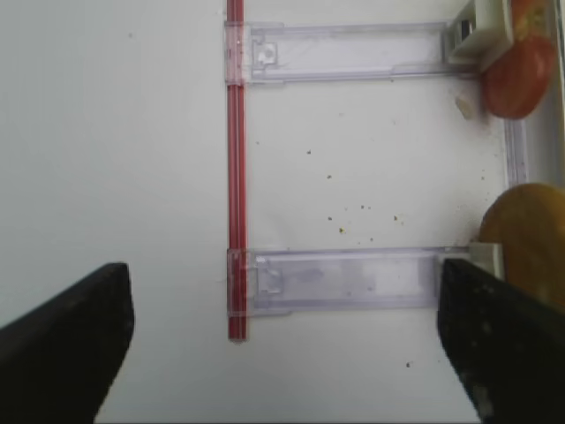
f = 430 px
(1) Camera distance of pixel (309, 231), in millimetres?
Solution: around 259 millimetres
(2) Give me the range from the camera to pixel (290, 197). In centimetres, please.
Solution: around 26.2 centimetres
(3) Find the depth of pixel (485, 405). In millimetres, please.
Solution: around 98 millimetres
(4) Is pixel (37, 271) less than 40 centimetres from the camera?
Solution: yes
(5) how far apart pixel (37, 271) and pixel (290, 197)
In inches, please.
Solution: around 6.2 inches
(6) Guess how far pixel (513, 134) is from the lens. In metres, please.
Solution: around 0.260 metres
